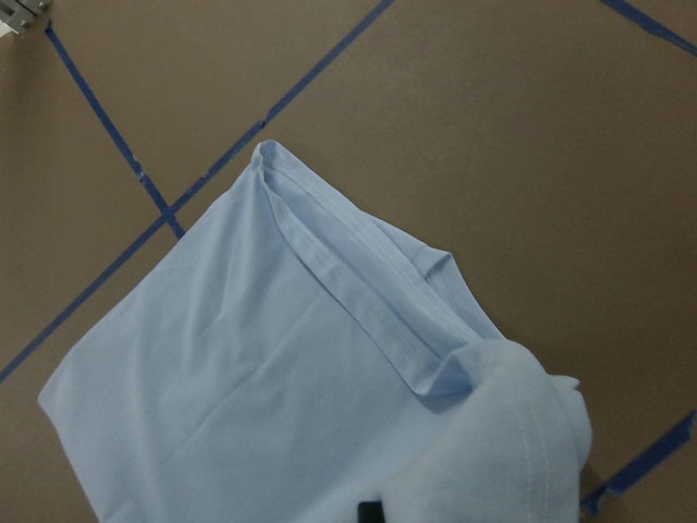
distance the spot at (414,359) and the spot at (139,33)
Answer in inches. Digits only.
18.8

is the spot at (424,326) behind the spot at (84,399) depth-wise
no

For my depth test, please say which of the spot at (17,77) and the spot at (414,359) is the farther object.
spot at (17,77)

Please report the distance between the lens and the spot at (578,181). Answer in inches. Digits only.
14.2

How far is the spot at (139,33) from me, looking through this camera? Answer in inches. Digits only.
22.3

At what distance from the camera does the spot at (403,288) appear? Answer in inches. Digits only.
14.9

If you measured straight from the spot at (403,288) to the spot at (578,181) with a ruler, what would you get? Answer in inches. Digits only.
5.8

